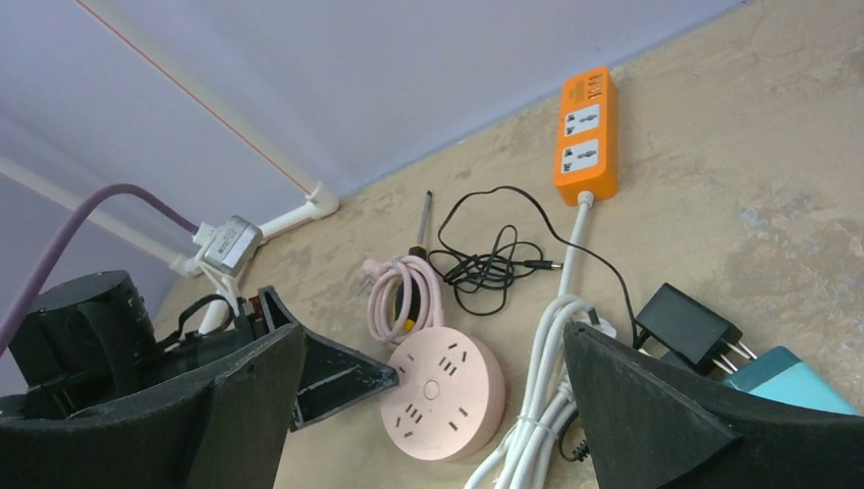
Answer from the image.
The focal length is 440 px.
How far must the jaws travel forward to reach the level of the orange power strip @ x=586, y=160?
A. 41.1 centimeters B. 24.7 centimeters C. 14.9 centimeters D. 9.0 centimeters
Answer: B
With respect to the gripper, is the blue power strip @ x=775, y=377 located on the left or on the right?
A. right B. left
Answer: A
Along the approach direction, how far must the gripper still advance to reach the blue power strip @ x=775, y=377?
A. 11.8 centimeters B. 2.8 centimeters C. 4.5 centimeters D. 7.3 centimeters
Answer: B
Moving forward 20 centimeters along where it's aimed, does the hand stay short of the yellow-handled screwdriver @ x=418, y=250?
A. Yes B. No
Answer: A
hmm, the orange power strip @ x=586, y=160... left of my hand or right?
A. left B. right
Answer: B
Going 10 centimeters along the direction the fingers point: short of the pink adapter @ x=442, y=410 still?
A. Yes B. No
Answer: B
